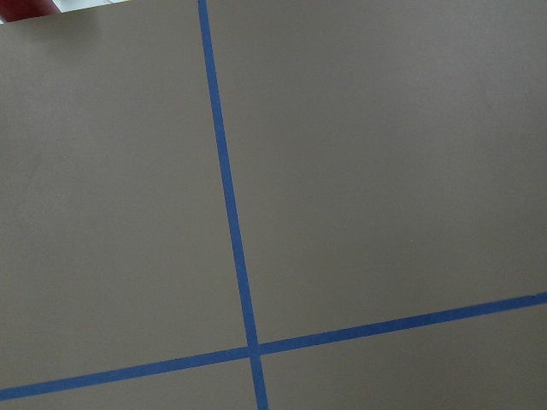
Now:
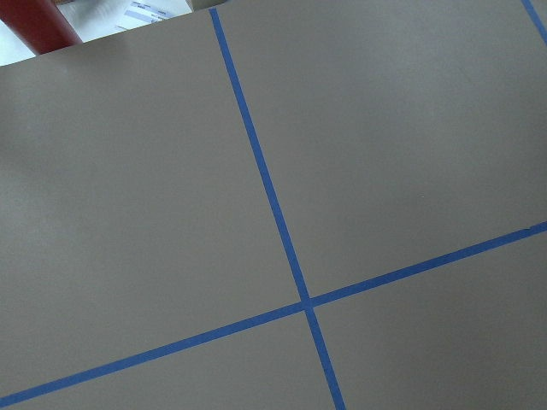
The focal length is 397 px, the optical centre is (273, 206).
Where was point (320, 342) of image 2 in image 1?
[263, 397]
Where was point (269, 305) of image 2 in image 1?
[210, 345]
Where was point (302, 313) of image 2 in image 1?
[247, 360]
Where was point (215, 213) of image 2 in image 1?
[166, 228]
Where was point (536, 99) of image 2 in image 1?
out of view
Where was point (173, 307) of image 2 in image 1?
[101, 330]
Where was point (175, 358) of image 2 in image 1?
[95, 390]
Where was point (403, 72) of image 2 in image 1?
[411, 88]
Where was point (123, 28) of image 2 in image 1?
[111, 2]
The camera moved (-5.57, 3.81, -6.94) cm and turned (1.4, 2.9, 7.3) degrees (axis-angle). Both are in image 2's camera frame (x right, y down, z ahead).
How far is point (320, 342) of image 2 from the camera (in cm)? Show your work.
Match in image 1: (263, 397)
Lens distortion: small
Corrected for the turn = (263, 397) rotated by (-1.4, -2.9, -7.3) degrees = (268, 410)
Shift in y = 410 − 342 = 68 px
Pixels from centre = 410 − 206 = 204 px
Depth = (focal length × move down − pixels from centre × move ahead) ÷ shift = (397 × 3.81 − 204 × (-6.94)) ÷ 68 = (1512.57 − (-1415.76)) ÷ 68 = 2928.33 ÷ 68 = 43.1 cm
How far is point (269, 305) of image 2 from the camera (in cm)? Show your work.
Match in image 1: (210, 345)
Lens distortion: small
Corrected for the turn = (210, 345) rotated by (-1.4, -2.9, -7.3) degrees = (208, 365)
Shift in x = 208 − 269 = -61 px
Pixels from centre = 208 − 273 = -65 px
Depth = (focal length × move right − pixels from centre × move ahead) ÷ shift = (397 × (-5.57) − (-65) × (-6.94)) ÷ (-61) = (-2211.29 − 451.1) ÷ (-61) = -2662.39 ÷ (-61) = 43.6 cm
